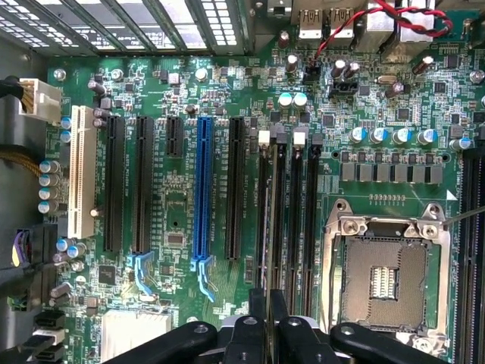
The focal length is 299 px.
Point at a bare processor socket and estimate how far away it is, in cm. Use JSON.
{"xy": [387, 281], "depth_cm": 18.6}
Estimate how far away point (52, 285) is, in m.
0.203
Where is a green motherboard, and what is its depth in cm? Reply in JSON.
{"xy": [174, 204], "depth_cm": 20.0}
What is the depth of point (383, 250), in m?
0.186
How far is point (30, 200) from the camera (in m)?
0.202
